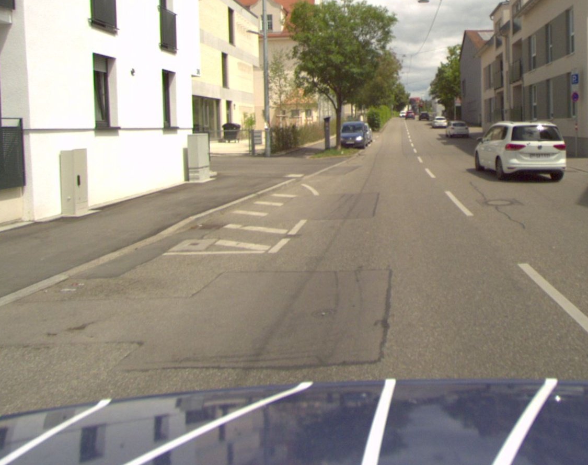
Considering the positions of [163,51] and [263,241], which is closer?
[263,241]

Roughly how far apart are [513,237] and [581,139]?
14.9 meters

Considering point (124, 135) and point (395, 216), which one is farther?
point (124, 135)

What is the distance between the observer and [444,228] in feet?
25.3

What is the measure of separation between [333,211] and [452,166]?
31.3 feet

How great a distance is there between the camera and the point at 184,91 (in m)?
14.3

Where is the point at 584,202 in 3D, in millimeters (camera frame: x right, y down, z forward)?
(6154, -543, 9163)

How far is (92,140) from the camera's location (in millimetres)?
10675

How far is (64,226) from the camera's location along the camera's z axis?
9.62m

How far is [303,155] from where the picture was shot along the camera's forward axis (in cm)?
2501

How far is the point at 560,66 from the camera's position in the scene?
19.9m

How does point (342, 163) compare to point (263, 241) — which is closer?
point (263, 241)

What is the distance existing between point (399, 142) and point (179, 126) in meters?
23.7

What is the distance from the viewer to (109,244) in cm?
817

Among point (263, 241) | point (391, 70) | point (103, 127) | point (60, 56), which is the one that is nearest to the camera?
point (263, 241)

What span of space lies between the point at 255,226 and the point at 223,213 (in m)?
1.20

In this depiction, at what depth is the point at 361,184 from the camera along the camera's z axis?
1396 centimetres

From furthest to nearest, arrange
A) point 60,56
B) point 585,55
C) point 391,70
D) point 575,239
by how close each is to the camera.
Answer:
point 391,70 > point 585,55 > point 60,56 > point 575,239

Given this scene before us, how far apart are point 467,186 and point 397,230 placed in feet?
17.2

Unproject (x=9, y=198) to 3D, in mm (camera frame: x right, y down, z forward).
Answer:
(-4553, -671, 9070)

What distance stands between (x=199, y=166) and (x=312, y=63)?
9990mm

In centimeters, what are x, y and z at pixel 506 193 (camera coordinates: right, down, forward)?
(502, -83, 1052)

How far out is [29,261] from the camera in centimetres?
742
